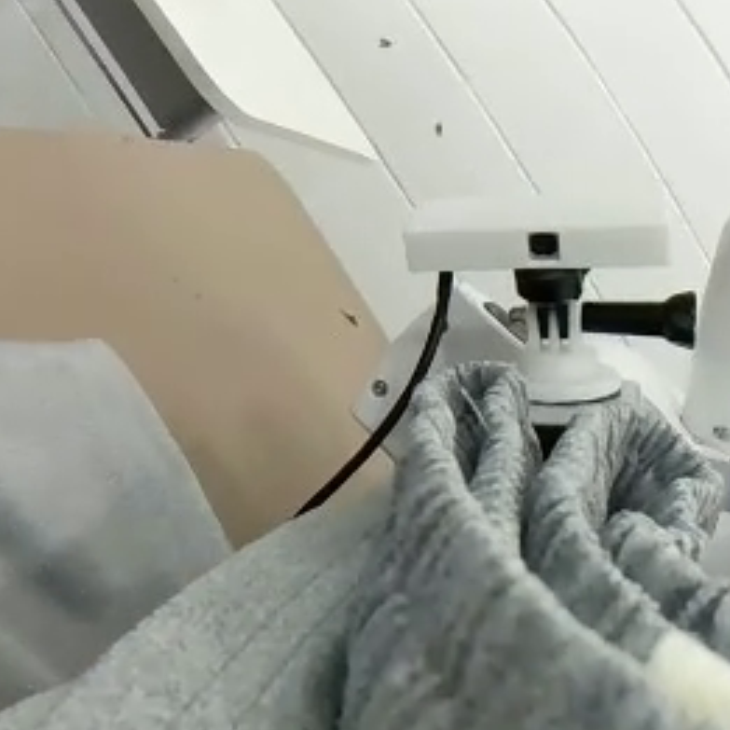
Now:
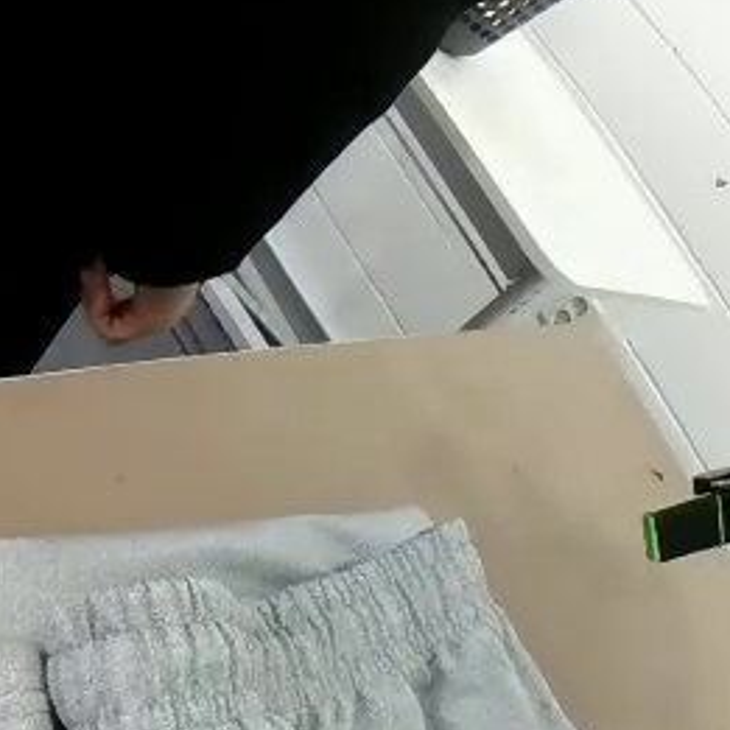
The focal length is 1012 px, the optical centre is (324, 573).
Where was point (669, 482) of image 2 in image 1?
[364, 328]
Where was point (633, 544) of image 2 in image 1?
[337, 391]
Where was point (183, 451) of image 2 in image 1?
out of view
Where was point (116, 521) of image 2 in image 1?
out of view
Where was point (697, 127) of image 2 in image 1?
out of view
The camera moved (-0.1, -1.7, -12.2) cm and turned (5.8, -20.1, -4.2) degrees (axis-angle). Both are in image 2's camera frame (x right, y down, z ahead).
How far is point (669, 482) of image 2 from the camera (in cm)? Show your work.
Match in image 1: (364, 328)
Lens distortion: too large to triangulate
Depth ≈ 73.5 cm
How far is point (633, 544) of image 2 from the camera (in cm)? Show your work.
Match in image 1: (337, 391)
Lens distortion: too large to triangulate
Depth ≈ 62.8 cm
